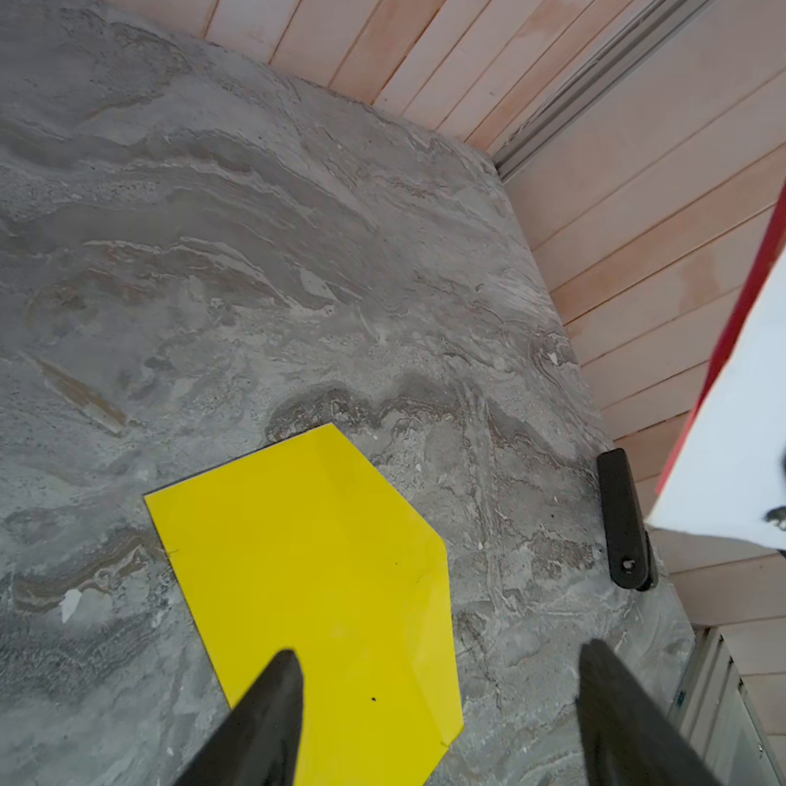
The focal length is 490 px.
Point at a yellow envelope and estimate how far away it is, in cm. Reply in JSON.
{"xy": [310, 561], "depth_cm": 31.0}
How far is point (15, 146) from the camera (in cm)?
27.8
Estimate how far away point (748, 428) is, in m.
0.14
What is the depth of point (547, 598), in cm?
46.4
